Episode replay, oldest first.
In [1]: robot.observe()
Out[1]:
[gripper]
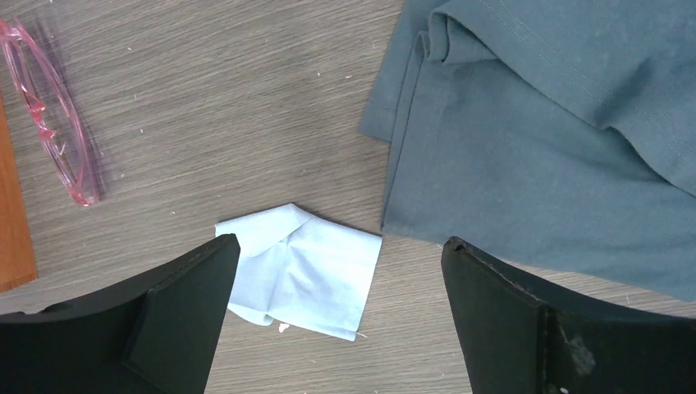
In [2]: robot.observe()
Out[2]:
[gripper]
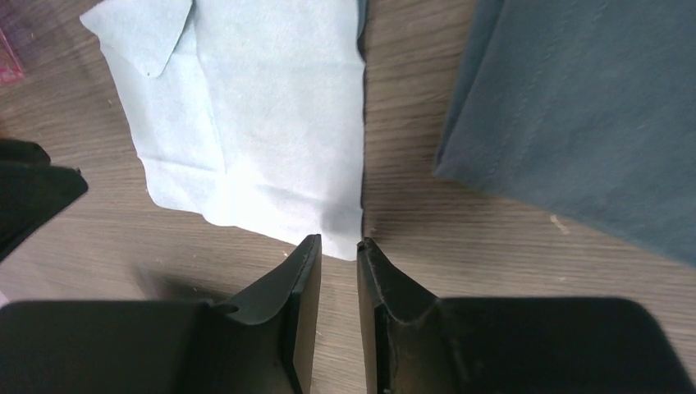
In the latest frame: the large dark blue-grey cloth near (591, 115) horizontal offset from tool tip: 6.7 cm to the right
